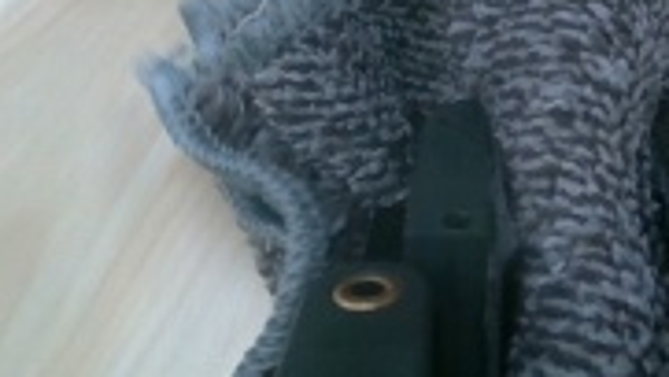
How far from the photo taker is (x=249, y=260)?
12.3 centimetres

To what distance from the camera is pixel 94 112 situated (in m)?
0.14

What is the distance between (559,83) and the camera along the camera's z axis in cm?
7.7

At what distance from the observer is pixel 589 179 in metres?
0.07

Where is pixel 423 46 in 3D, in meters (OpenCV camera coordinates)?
(0.011, -0.017, 0.097)

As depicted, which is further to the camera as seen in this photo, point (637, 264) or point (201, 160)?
point (201, 160)

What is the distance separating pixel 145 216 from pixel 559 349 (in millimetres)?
84

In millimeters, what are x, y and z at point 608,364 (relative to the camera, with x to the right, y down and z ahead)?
(22, 14, 63)

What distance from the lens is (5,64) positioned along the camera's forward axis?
14.9 centimetres

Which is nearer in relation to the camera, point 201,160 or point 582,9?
point 582,9

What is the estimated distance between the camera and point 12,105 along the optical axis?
5.71 inches

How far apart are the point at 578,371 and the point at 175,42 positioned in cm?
10.3

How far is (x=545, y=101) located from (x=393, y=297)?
0.03m

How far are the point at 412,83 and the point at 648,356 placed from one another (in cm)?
4.7

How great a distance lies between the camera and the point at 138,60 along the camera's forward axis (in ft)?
0.48

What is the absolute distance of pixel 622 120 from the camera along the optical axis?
7.5 centimetres

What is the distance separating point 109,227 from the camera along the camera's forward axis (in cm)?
13.4

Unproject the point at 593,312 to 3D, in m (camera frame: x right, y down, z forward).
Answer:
(0.021, 0.010, 0.065)

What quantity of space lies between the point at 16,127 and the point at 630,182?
107 millimetres
